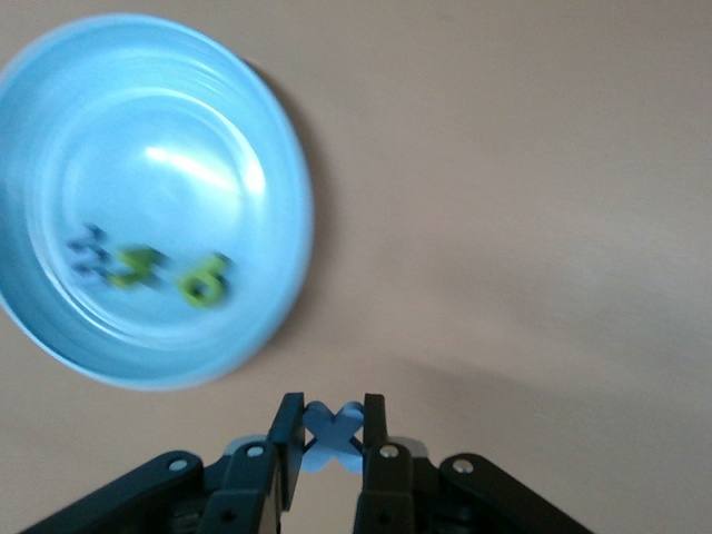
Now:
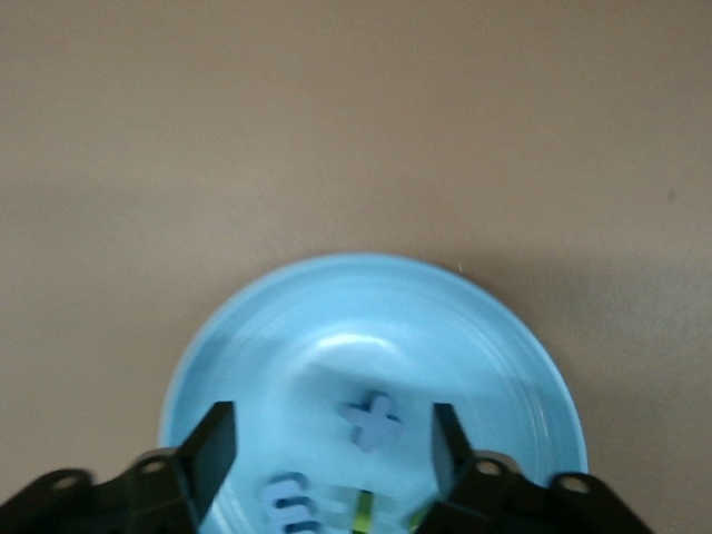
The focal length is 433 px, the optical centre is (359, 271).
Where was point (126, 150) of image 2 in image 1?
out of view
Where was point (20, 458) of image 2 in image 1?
out of view
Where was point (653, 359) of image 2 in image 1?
[401, 166]
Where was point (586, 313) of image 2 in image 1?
[352, 117]
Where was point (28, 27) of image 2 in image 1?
out of view
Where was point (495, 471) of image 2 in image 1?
on the gripper
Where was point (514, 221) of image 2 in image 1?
[303, 25]
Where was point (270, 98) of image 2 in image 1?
out of view
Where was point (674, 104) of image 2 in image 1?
out of view
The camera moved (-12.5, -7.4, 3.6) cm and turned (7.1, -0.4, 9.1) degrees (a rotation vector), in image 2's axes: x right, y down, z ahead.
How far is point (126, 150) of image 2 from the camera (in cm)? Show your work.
In image 1: out of view, so can't triangulate
Depth: about 23.8 cm
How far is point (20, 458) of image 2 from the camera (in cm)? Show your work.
In image 1: out of view, so can't triangulate
Depth: about 24.9 cm
